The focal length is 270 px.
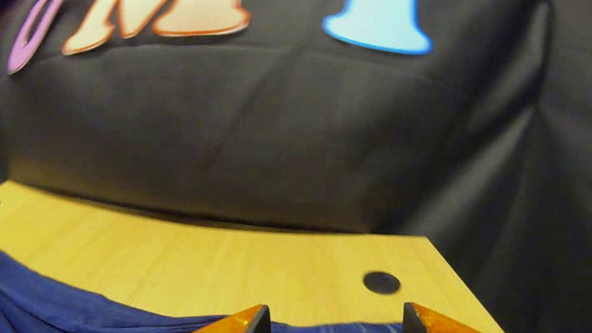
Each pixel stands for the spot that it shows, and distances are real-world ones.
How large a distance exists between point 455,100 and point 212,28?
395 millimetres

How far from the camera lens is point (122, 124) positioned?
35.5cm

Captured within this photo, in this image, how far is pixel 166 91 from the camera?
34.3 cm

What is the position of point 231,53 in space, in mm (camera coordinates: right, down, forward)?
(-94, -177, 332)

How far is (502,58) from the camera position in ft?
1.143

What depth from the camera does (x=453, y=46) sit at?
34.1 centimetres

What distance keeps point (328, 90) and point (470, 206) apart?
1.192ft

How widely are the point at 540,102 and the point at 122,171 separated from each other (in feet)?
2.694

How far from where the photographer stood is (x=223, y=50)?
328 millimetres

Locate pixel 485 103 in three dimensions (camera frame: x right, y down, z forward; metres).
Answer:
(0.328, -0.140, 0.374)

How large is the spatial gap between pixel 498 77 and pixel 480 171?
21.1 cm

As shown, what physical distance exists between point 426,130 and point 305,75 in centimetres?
21.7

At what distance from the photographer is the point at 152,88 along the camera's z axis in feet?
1.112

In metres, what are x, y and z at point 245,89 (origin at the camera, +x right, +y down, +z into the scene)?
(-0.073, -0.122, 0.354)

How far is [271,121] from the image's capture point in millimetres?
374

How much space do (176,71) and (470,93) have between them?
1.521 feet

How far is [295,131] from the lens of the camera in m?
0.383

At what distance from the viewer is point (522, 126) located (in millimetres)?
383
